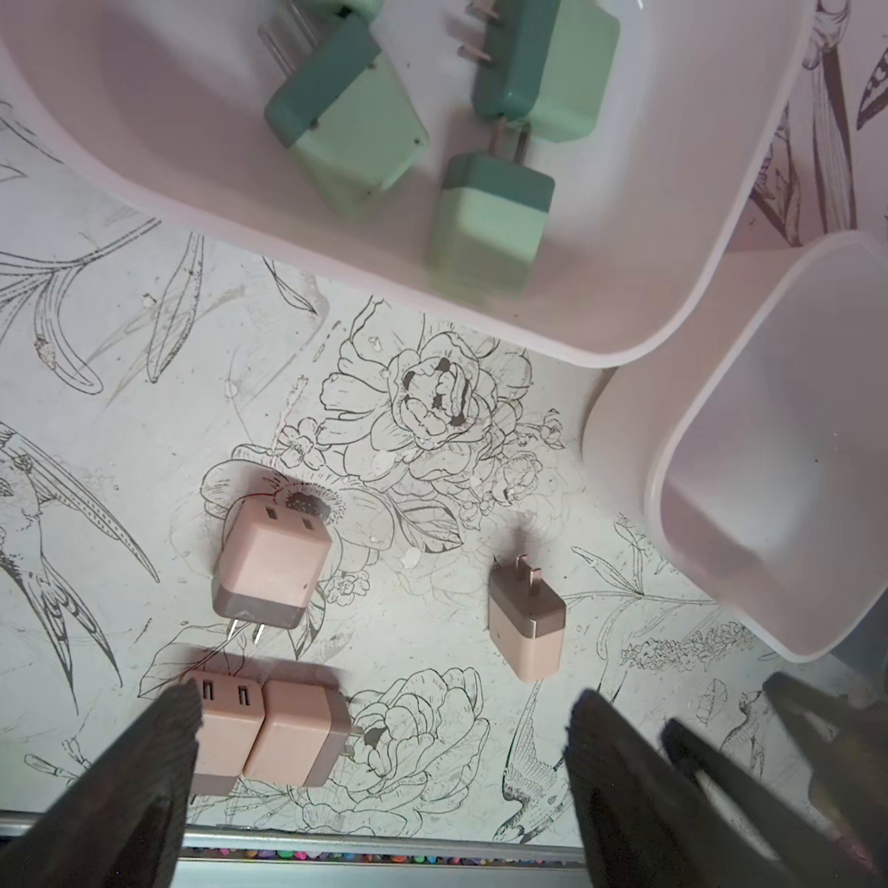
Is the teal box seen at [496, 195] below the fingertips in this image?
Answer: no
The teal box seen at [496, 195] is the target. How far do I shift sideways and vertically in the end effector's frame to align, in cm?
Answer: 4.3 centimetres right and 7.9 centimetres up
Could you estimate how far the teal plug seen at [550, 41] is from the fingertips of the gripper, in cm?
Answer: approx. 21.6 centimetres
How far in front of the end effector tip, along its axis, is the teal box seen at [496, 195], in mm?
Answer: approx. 151 millimetres
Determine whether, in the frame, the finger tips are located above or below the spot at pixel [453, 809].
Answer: above
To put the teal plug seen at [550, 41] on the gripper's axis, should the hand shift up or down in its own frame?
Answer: up
